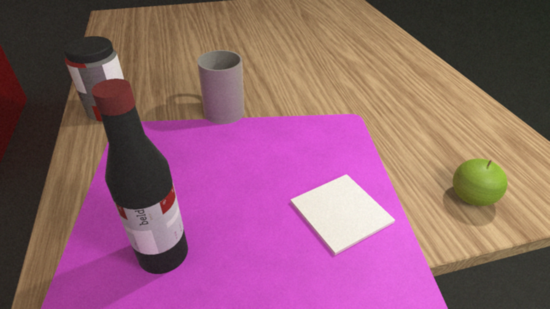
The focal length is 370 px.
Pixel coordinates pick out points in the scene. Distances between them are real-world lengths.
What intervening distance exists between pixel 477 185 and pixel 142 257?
0.425 meters

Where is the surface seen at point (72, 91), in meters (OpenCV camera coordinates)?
(-0.397, -0.123, 0.725)

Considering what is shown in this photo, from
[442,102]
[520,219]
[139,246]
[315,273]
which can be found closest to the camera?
[139,246]

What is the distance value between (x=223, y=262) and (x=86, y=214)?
20.2 cm

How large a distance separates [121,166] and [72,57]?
34.0cm

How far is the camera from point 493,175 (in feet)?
1.578

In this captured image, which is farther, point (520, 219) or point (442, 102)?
point (442, 102)

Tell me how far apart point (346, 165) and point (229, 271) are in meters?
0.249

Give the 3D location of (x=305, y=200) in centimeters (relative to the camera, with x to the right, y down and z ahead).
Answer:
(4.3, 6.3, 51.2)

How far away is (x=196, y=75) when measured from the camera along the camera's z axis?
780 millimetres

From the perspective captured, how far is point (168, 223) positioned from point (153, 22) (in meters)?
0.766

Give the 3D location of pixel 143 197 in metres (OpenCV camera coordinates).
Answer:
(-0.123, 0.040, 0.346)

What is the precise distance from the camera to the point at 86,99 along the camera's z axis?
2.022ft

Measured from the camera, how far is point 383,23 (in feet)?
3.316

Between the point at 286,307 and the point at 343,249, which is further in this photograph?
the point at 343,249

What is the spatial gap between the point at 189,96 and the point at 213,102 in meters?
0.117

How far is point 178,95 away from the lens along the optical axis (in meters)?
0.719

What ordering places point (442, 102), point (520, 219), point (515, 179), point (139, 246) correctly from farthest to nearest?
point (442, 102) > point (515, 179) > point (520, 219) > point (139, 246)

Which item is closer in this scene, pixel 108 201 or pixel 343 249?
pixel 343 249

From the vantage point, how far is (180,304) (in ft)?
1.321

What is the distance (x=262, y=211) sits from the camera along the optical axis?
0.503 m

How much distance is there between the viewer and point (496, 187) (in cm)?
47.8

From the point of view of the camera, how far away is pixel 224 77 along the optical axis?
1.941 feet
